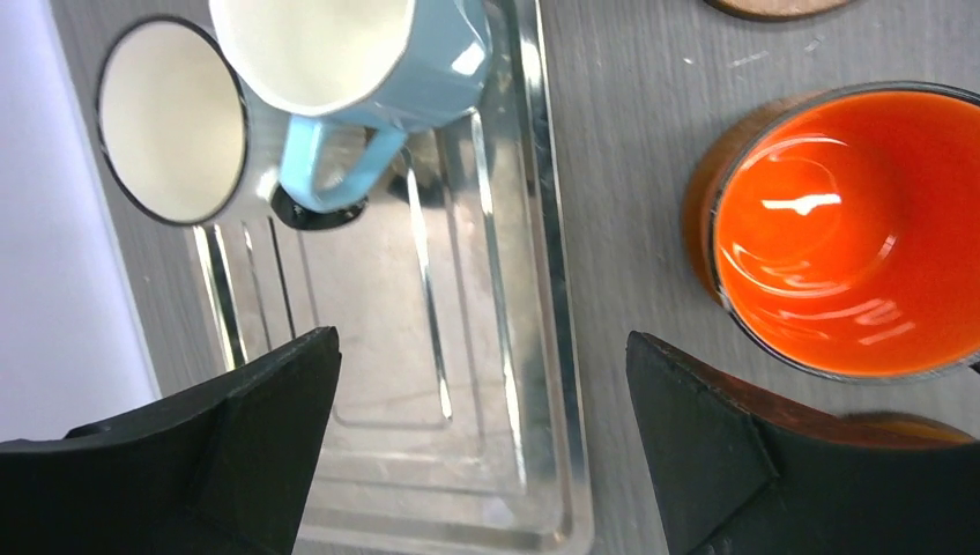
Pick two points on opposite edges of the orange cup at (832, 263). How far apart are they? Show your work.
True span ~ 8.6 cm
Opposite edges: (832, 90), (832, 377)
Apparent span = 377 - 90 = 287 px
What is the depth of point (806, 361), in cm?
15.7
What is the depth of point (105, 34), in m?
0.344
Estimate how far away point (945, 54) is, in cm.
20.2
